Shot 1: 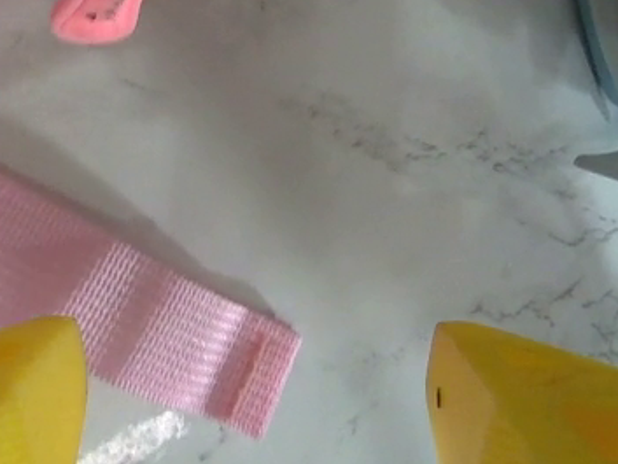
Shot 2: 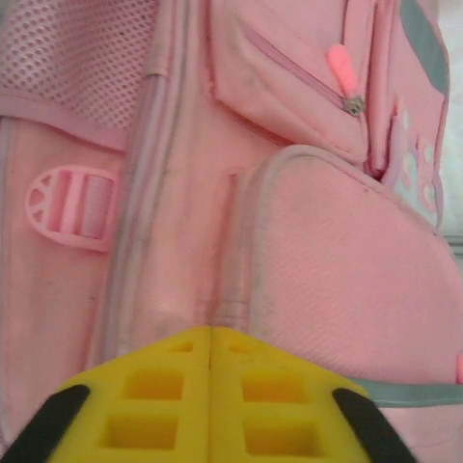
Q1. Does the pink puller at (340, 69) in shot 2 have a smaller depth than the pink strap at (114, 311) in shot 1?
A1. No.

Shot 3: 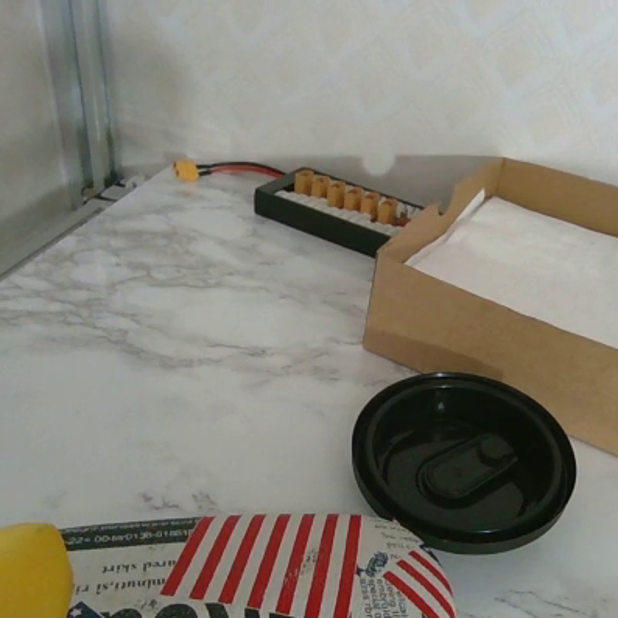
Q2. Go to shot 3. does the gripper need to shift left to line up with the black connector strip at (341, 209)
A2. Yes.

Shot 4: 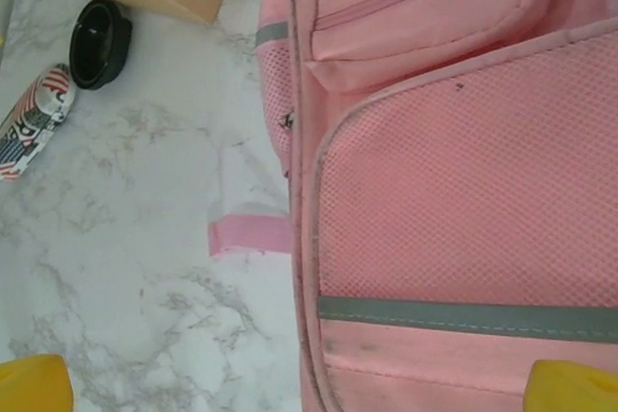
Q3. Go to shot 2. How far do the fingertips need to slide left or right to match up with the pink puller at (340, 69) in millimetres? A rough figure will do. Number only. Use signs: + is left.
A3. -66

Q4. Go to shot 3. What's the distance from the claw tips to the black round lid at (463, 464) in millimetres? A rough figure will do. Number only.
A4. 162

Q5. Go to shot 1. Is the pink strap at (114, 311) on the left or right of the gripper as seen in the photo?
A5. left

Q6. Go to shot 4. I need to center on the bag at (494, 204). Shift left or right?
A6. right

